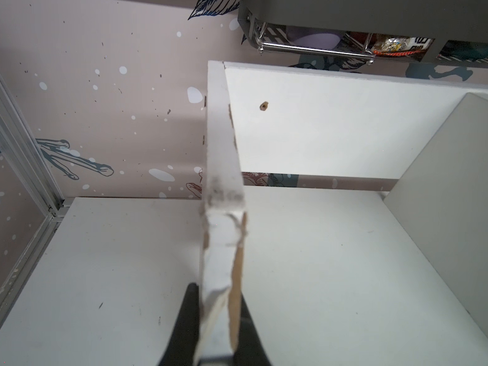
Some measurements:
In the wrist view, the vertical jog that puts the tool tip in line with the chipped white board at pixel (347, 124) is forty-nine millimetres up.
Measured against the claw, the chipped white board at pixel (347, 124) lies right.
Ignoring sideways offset, the chipped white board at pixel (347, 124) is ahead of the fingertips along the gripper's pointing direction by ninety-four millimetres.
